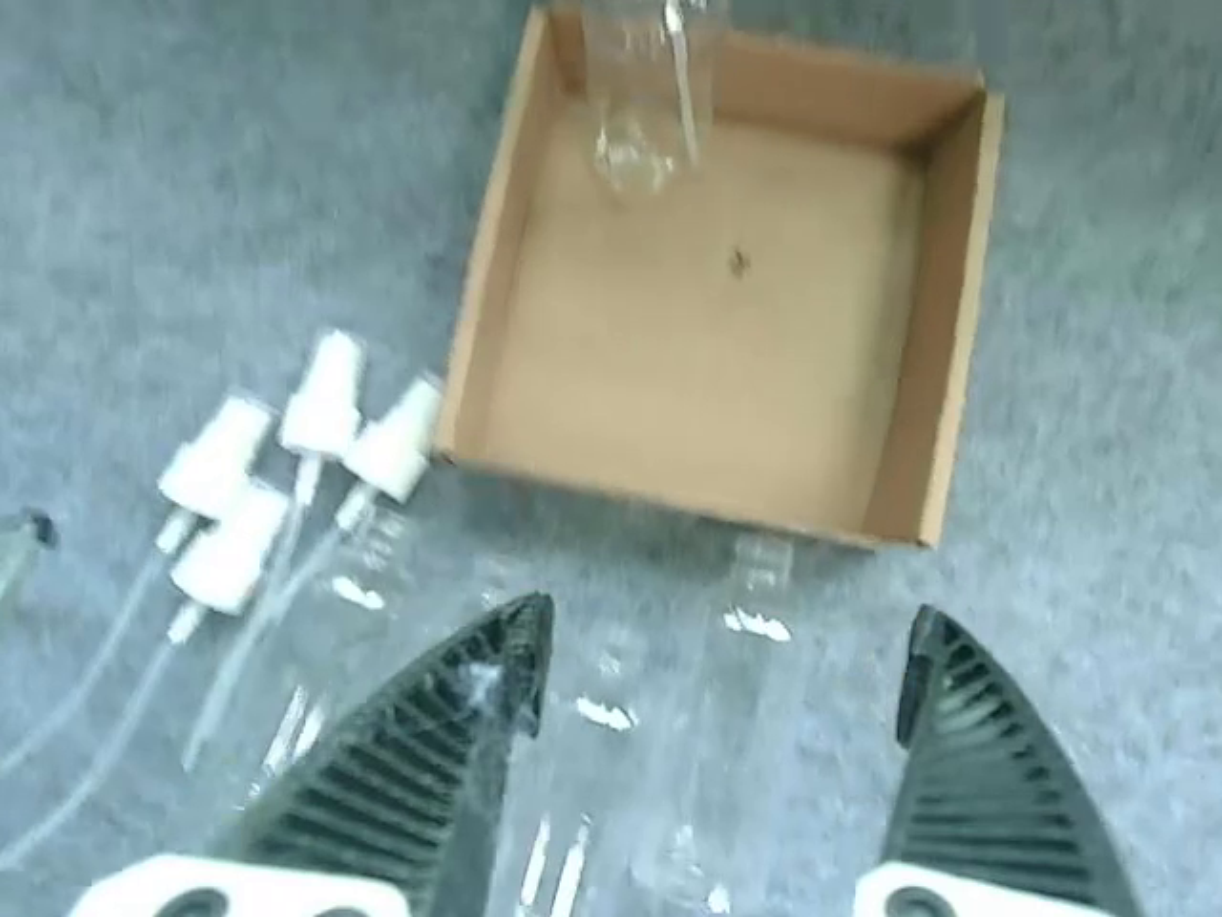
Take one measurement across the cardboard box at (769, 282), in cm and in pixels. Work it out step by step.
Physical size ≈ 15.5 cm
Edge pixels: (478, 230), (976, 320)
Apparent size = √((976 − 478)² + (320 − 230)²) = 506 px
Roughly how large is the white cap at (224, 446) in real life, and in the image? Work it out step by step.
Physical size ≈ 4.0 cm
Edge pixels: (184, 507), (255, 401)
Apparent size = √((255 − 184)² + (507 − 401)²) = 128 px
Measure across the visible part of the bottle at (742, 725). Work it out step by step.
Physical size ≈ 3.9 cm
Edge pixels: (672, 712), (786, 734)
Apparent size = √((786 − 672)² + (734 − 712)²) = 116 px
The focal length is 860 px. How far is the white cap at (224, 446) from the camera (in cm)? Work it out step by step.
Depth = focal length × physical size / apparent size = 860 × 4.0 / 128 = 26.9 cm
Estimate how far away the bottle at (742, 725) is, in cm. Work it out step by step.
Depth = focal length × physical size / apparent size = 860 × 3.9 / 116 = 28.9 cm
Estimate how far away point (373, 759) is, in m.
0.092
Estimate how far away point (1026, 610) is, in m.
0.295
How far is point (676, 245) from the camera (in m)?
0.309
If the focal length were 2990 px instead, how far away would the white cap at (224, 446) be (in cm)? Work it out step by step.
Depth = focal length × physical size / apparent size = 2990 × 4.0 / 128 = 93.4 cm
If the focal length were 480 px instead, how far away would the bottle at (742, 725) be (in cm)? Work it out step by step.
Depth = focal length × physical size / apparent size = 480 × 3.9 / 116 = 16.1 cm
